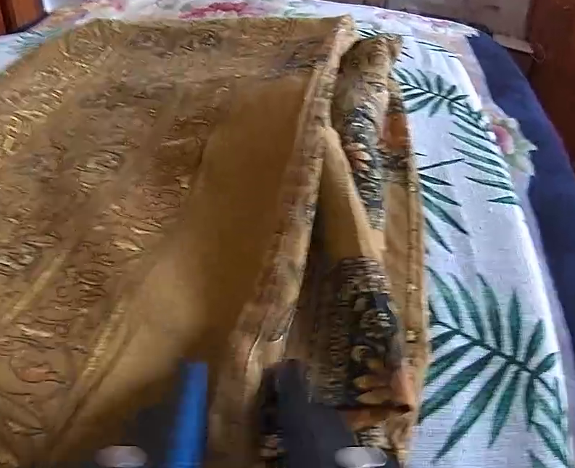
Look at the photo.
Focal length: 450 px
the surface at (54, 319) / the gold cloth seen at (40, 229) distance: 46 mm
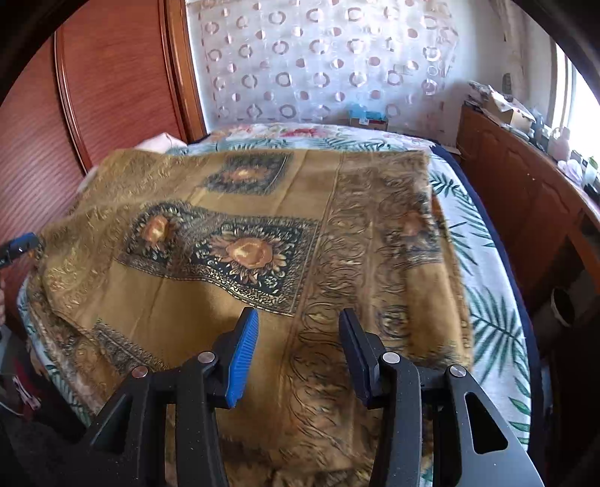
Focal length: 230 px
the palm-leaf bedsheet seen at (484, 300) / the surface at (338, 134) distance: 1120 mm
